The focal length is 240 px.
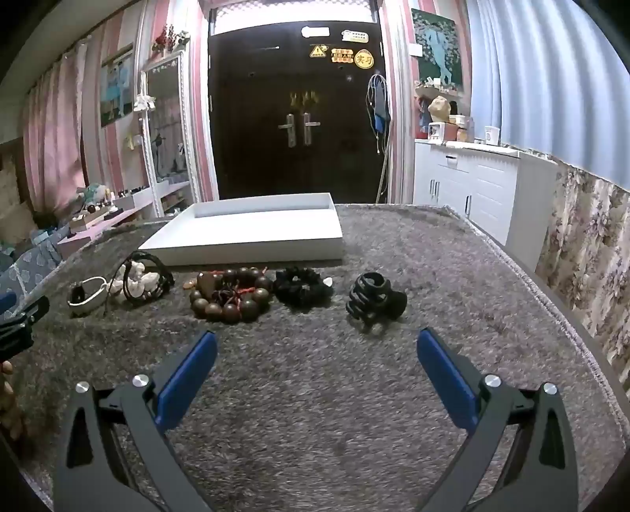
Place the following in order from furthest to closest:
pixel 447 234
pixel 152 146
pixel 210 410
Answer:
pixel 152 146, pixel 447 234, pixel 210 410

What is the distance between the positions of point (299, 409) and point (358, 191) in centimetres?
197.4

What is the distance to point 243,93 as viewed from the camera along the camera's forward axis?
1531 millimetres

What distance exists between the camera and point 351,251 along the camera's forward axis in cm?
35.2

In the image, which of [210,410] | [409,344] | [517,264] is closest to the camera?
[210,410]

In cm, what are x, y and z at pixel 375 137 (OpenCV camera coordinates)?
(47.6, -98.7, 174.1)

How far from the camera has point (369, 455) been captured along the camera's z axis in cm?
11.1

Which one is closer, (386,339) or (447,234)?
(386,339)

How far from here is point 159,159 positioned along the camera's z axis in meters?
1.532

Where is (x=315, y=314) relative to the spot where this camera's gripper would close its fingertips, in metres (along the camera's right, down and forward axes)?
(-0.002, 0.018, 0.107)

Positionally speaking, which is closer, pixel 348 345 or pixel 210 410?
pixel 210 410

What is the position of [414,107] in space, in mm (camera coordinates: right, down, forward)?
(690, -1071, 1359)

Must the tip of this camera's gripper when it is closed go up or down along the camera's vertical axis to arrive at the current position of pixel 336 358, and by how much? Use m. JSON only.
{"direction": "down", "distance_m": 0.045}

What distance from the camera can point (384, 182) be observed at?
1.920 meters

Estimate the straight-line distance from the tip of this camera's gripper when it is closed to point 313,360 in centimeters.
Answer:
7.3

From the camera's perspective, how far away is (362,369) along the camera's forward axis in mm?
175

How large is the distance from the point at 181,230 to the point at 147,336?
32.0 cm

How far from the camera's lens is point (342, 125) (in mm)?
1699

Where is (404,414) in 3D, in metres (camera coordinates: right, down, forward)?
(0.062, 0.108, 0.135)

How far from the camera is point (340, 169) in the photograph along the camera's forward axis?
1.869m

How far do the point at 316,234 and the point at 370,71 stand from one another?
186.3 centimetres

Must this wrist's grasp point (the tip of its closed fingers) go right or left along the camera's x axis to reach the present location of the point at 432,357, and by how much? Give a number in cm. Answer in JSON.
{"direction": "right", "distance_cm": 4.8}

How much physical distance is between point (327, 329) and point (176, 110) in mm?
1945

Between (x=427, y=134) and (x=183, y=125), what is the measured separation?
167.9cm

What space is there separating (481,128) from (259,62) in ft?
5.630

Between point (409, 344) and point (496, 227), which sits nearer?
point (409, 344)

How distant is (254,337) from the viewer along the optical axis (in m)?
0.210
